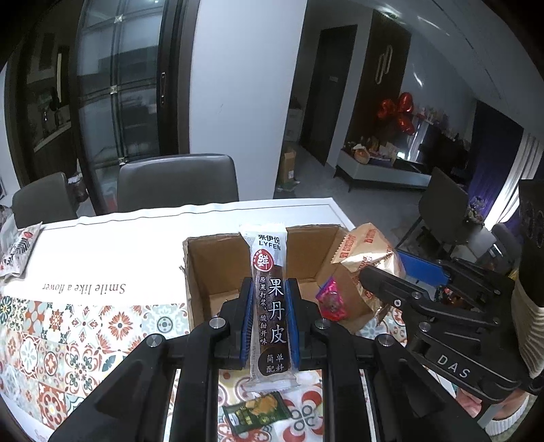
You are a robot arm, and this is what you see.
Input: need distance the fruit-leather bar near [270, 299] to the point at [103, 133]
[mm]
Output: 1517 mm
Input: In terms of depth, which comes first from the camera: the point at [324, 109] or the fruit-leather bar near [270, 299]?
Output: the fruit-leather bar near [270, 299]
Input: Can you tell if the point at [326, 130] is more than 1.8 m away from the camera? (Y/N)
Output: Y
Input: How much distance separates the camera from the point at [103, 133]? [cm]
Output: 92.9 cm
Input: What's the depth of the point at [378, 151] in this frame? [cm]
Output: 221.9 cm
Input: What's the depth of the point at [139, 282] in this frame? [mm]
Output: 349 mm
